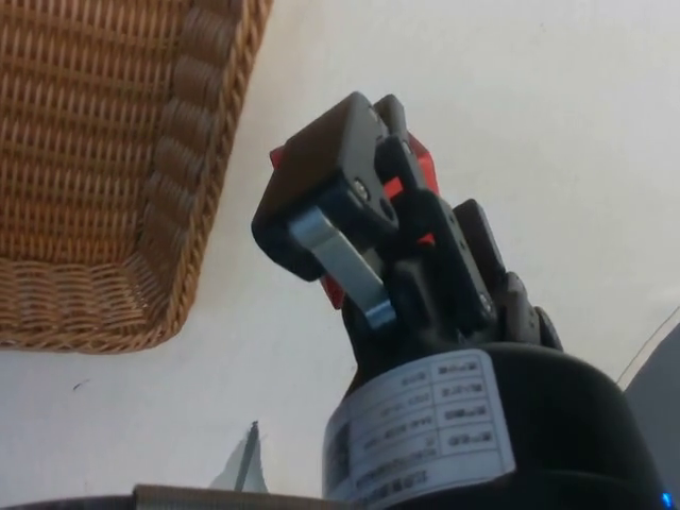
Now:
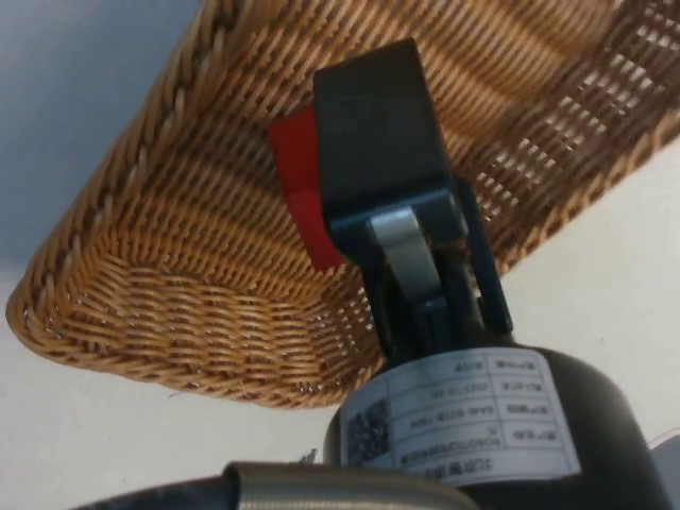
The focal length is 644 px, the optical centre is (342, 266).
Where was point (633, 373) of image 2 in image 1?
[550, 271]
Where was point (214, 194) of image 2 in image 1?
out of view
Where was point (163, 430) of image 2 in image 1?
[90, 427]
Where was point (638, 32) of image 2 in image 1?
out of view
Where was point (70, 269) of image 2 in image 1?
out of view
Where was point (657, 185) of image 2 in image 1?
[408, 62]
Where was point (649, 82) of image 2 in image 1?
out of view
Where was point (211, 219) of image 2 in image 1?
out of view
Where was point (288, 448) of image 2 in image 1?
[228, 426]
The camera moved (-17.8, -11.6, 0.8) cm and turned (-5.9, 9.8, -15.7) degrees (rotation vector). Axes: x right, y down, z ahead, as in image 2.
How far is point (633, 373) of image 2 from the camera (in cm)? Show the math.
Same point in image 1: (550, 271)
Lens distortion: small
Corrected for the turn = (550, 271) rotated by (5.9, -9.8, 15.7) degrees = (435, 246)
Shift in x = 435 - 633 = -198 px
Pixels from centre = 435 - 342 = 93 px
Depth = (focal length × move right - pixels from centre × move ahead) / shift = (644 × (-17.8) - 93 × 0.8) / (-198) = (-11463.2 - 74.4) / (-198) = -11537.6 / (-198) = 58.3 cm
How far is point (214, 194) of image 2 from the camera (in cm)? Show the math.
Same point in image 1: out of view, so can't triangulate
Depth ≈ 30.6 cm
